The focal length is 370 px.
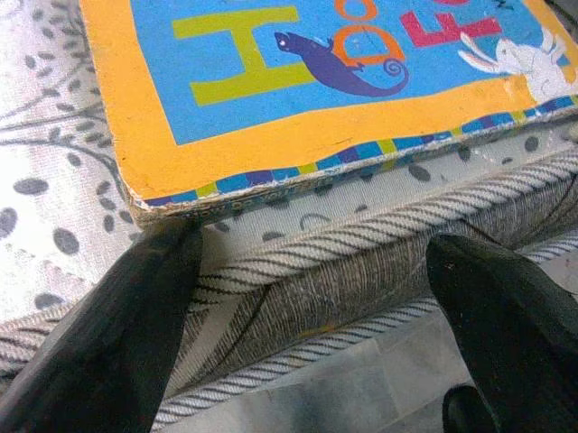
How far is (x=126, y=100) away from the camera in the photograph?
0.104 meters

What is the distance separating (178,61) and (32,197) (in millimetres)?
56

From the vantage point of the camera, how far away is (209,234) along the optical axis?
0.101 metres

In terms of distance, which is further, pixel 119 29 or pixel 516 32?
pixel 516 32

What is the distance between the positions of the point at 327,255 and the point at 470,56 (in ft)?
0.312

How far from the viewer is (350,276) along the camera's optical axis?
4.32 inches

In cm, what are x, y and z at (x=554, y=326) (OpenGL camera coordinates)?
(4.3, -1.8, -6.0)

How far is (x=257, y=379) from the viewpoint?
0.120m

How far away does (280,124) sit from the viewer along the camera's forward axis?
108 mm

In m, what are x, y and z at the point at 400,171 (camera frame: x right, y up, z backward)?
(0.036, 0.014, -0.118)

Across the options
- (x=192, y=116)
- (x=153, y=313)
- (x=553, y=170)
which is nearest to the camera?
(x=153, y=313)

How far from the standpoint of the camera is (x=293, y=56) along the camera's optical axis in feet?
0.388

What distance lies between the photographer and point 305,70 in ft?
0.384

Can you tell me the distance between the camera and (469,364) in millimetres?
83

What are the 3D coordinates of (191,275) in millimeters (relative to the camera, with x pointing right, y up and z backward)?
(-22, -14, -85)

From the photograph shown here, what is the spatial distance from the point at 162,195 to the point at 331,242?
0.156 feet

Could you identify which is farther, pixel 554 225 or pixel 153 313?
pixel 554 225

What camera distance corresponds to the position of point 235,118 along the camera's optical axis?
106 mm

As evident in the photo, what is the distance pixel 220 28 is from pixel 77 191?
6.6 cm

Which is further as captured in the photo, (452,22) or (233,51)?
(452,22)

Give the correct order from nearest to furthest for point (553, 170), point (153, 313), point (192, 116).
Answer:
point (153, 313)
point (192, 116)
point (553, 170)

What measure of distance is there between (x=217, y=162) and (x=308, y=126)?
30mm
